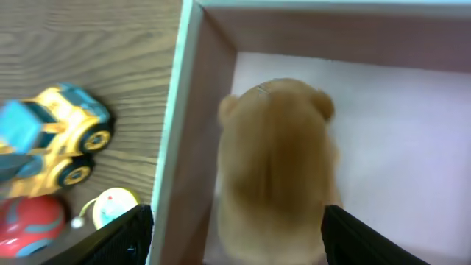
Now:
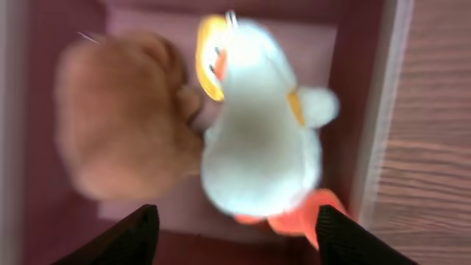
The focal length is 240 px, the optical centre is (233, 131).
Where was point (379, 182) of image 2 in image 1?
out of view
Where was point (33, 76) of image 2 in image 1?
[188, 123]
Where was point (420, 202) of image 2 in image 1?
out of view
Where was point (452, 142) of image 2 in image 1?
out of view
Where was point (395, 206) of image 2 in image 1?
out of view
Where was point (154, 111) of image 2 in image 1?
[324, 172]
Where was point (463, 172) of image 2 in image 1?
out of view
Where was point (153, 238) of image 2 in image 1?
on the gripper
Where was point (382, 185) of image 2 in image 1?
out of view
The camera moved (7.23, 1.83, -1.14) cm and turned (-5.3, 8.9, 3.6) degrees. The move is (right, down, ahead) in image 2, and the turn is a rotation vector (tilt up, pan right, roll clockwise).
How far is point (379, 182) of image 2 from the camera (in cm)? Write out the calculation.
Same point in image 1: out of view, so can't triangulate
Estimated depth ≈ 20.1 cm
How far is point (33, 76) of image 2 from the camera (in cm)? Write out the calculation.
Same point in image 1: (188, 123)
Lens distortion: small
With the camera's turn undone = (188, 123) rotated by (5.3, -8.9, -3.6) degrees = (146, 104)
Shift in x = 146 − 33 = 113 px
Pixels from centre = 146 − 233 = -87 px
Depth = (focal length × move right − pixels from centre × move ahead) / shift = (240 × 7.23 − (-87) × (-1.14)) / 113 = (1735.2 − 99.18) / 113 = 1636.02 / 113 = 14.5 cm
